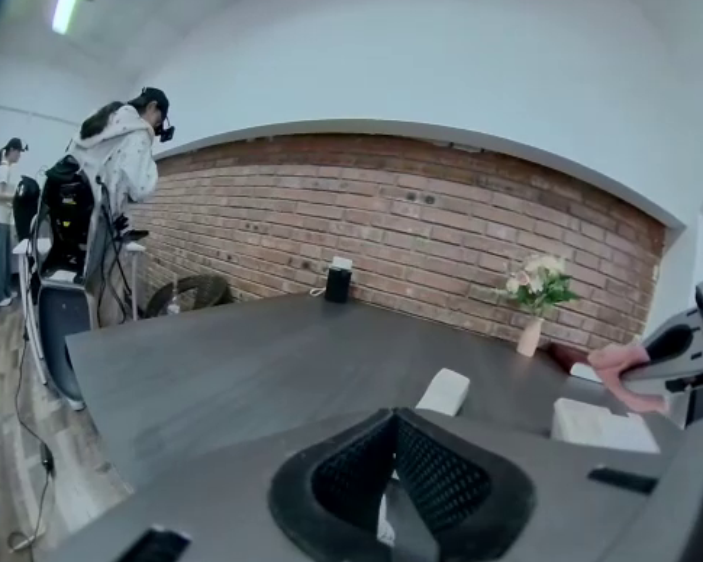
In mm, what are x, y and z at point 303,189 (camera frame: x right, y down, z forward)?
(-223, -416, 969)

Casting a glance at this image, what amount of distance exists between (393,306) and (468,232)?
15.64 inches

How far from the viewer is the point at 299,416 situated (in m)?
0.22

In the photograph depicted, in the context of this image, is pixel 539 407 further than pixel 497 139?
No

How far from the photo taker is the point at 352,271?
0.89 m

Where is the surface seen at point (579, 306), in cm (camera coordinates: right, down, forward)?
(83.5, 8.0, 54.4)

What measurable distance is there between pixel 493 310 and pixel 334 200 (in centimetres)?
77.3

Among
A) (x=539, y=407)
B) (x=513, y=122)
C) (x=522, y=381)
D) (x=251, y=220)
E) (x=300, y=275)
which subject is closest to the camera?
(x=539, y=407)

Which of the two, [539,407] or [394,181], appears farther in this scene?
[394,181]

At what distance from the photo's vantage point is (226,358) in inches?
11.89

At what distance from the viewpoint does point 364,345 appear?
0.45 meters

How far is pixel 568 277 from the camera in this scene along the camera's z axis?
461mm

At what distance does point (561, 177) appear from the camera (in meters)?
0.56

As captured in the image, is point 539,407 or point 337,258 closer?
point 539,407

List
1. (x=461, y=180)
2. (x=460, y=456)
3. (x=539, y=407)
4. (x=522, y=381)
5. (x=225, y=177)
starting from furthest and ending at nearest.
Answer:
(x=225, y=177), (x=461, y=180), (x=522, y=381), (x=539, y=407), (x=460, y=456)

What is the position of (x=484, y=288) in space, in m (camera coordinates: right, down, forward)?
(0.476, 0.023, 0.692)

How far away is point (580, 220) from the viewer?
53.5 cm

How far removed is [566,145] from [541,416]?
80.7 centimetres

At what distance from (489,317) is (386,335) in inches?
17.22

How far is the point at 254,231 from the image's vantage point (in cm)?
108.7

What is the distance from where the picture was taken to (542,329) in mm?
604

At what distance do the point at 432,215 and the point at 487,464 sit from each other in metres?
0.82

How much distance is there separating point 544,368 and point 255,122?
149.1 cm
